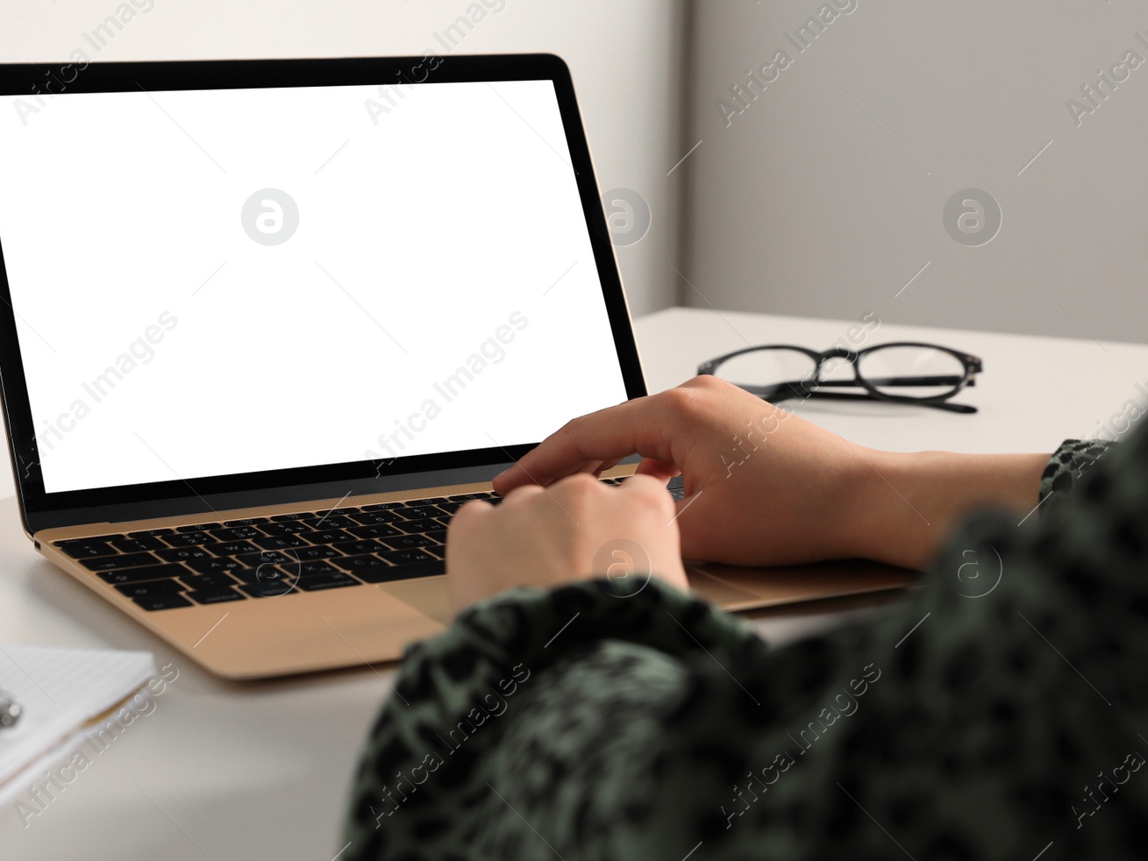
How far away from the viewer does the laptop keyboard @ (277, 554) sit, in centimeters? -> The laptop keyboard @ (277, 554) sits about 67.6 cm away.
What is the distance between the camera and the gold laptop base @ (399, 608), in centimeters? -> It's about 62.0 cm away.
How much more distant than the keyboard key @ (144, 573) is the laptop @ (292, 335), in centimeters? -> Something like 13.2 cm.
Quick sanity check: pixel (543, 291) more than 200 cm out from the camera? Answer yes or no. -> no
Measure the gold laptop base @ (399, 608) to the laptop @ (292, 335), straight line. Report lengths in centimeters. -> It comes to 20.4 cm.
